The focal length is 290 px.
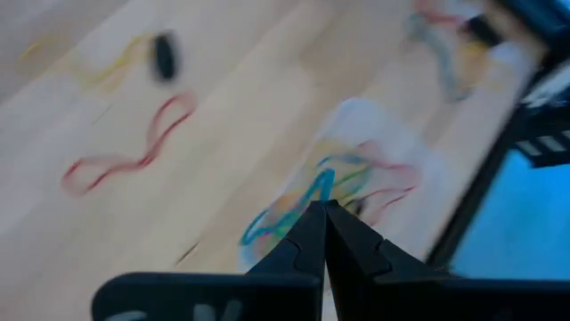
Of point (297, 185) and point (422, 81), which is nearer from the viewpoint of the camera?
point (297, 185)

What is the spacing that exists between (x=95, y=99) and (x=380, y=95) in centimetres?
33.7

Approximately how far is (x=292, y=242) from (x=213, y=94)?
0.959 ft

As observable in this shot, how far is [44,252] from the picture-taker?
27.3 centimetres

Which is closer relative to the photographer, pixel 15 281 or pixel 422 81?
pixel 15 281

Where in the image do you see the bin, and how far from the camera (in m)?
(357, 116), 0.367 m

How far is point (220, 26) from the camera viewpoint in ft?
1.142

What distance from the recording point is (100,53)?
1.030ft

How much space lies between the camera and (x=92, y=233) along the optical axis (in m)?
0.284

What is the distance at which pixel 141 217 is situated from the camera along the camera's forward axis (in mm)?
296

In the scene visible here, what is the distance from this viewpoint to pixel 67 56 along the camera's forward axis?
306 millimetres

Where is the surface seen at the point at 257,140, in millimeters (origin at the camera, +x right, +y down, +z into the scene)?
(-34, -27, 335)

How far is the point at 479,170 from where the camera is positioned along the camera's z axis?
15.50 inches

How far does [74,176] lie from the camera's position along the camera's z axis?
28.9cm

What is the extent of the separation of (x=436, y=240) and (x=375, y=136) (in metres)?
0.152

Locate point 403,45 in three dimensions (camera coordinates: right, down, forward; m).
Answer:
(0.162, -0.164, 0.400)

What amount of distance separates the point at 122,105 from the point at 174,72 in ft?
0.218

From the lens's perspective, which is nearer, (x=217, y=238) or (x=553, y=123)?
(x=217, y=238)
